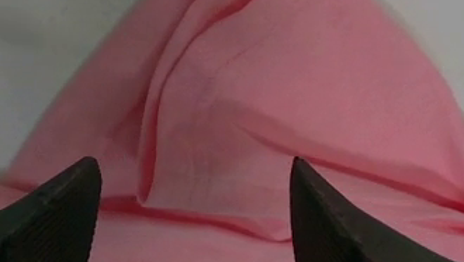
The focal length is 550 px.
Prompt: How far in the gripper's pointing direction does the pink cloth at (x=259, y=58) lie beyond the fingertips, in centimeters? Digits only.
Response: 5.9

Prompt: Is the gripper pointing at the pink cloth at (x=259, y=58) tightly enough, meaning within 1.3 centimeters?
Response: No.

